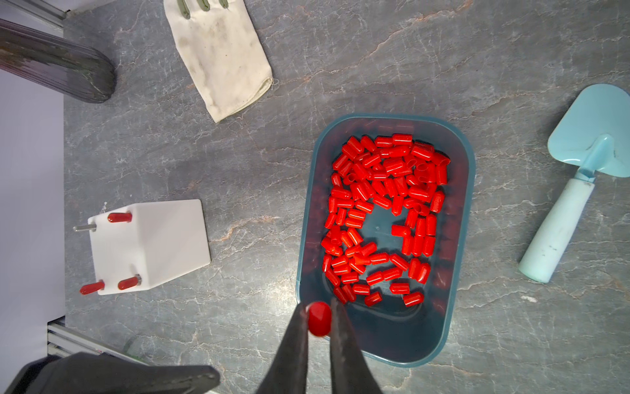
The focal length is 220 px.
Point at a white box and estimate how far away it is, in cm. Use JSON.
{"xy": [150, 245], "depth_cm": 30.3}
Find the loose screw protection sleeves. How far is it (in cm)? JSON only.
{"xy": [374, 191], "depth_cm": 29.1}
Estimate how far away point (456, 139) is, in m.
0.22
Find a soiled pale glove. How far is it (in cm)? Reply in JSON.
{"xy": [222, 58], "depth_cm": 35.9}
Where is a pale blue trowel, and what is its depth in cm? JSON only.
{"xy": [561, 219], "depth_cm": 21.5}
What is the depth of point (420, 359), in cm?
22.5
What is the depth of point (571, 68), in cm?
23.3
